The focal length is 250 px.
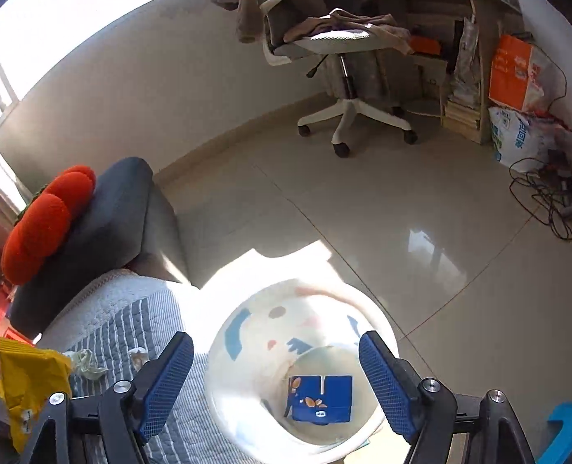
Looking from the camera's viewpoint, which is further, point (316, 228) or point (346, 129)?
point (346, 129)

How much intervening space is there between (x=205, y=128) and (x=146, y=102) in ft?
1.244

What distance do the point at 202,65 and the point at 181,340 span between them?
1442mm

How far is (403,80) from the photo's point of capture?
3.872 ft

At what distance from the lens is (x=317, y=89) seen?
1.429 meters

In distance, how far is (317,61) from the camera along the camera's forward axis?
4.321 ft

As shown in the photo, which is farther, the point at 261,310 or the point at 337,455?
the point at 261,310

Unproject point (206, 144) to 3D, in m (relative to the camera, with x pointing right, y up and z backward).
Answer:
(-0.445, 0.513, -1.361)

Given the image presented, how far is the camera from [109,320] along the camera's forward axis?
1.150 feet

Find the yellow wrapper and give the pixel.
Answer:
(28,385)

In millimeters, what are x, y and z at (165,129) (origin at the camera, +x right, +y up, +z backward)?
(-647, 590, -1215)

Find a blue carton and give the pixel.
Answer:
(320, 397)

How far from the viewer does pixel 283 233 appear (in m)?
0.771

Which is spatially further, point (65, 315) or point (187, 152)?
point (187, 152)

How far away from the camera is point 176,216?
104.8 cm

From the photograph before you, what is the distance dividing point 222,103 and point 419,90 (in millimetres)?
1187

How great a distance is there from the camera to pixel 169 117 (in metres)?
1.190

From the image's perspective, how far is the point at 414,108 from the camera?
3.831 ft

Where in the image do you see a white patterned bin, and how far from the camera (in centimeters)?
(233, 348), 25.4 centimeters

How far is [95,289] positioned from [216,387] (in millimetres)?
414
